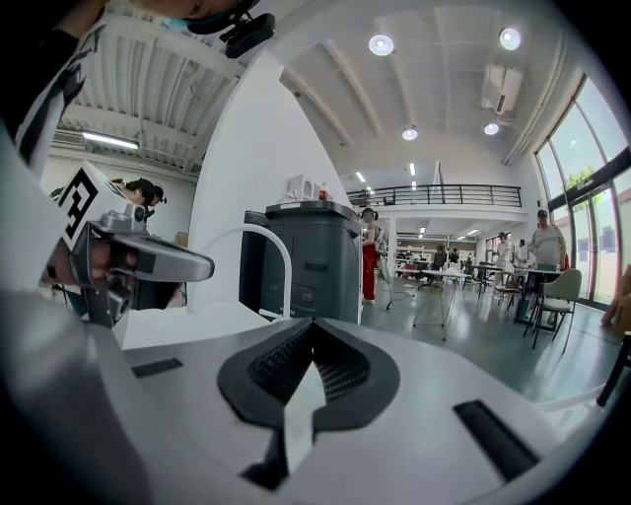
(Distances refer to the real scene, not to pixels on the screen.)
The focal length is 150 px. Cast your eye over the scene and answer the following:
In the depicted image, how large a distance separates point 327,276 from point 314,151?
8.696ft

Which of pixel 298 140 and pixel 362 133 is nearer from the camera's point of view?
pixel 298 140

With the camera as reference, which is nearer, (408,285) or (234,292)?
(234,292)

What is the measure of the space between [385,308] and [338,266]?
1.85 m

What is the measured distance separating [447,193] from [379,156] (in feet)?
9.38

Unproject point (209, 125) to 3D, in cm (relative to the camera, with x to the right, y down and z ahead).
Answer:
(-145.8, -168.1, 145.5)

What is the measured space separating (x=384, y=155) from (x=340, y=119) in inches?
82.68

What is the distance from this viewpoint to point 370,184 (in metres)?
6.17

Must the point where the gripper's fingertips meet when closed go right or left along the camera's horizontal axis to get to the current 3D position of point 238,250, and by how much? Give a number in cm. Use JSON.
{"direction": "left", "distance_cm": 39.3}

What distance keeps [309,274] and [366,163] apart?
6.16m

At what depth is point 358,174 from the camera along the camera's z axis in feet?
19.46

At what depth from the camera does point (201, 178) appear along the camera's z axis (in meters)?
0.60

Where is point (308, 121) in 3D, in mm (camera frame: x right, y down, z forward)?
(-126, -2431, 2389)

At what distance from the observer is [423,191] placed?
453.5 cm

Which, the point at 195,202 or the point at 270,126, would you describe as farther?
the point at 270,126

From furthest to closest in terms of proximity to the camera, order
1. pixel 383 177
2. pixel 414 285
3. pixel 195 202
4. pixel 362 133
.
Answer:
pixel 383 177
pixel 362 133
pixel 414 285
pixel 195 202

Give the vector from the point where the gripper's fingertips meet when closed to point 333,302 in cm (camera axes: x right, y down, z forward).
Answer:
(9.9, 21.5, 58.1)

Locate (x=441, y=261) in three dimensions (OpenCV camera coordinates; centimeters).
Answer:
(298.4, 35.6, 287.7)

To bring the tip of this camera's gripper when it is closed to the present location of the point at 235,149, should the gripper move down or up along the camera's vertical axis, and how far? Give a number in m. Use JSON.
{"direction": "up", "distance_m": 0.565}

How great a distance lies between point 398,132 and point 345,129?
1.97 metres

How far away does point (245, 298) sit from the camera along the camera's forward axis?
0.99m

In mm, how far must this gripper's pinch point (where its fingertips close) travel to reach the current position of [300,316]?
696

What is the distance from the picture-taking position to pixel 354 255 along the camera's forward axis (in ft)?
2.68

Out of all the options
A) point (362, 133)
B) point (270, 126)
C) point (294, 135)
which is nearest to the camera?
point (270, 126)

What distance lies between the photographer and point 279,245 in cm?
32.9

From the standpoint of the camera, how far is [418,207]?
14.376 feet

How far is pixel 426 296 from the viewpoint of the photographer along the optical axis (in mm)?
2594
